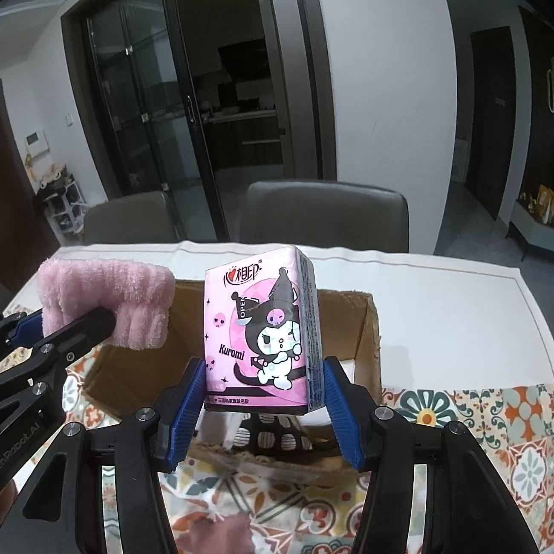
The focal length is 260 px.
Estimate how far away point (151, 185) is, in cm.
159.9
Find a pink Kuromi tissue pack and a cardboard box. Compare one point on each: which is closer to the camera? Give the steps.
Pink Kuromi tissue pack: at (262, 326), depth ≈ 10.9 cm
Cardboard box: at (125, 382), depth ≈ 22.9 cm
Compare the depths: 10.9 < 22.9
Closer: pink Kuromi tissue pack
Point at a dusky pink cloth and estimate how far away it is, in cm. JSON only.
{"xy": [137, 291], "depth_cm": 13.7}
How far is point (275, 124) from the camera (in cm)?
263.5
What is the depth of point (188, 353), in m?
0.356
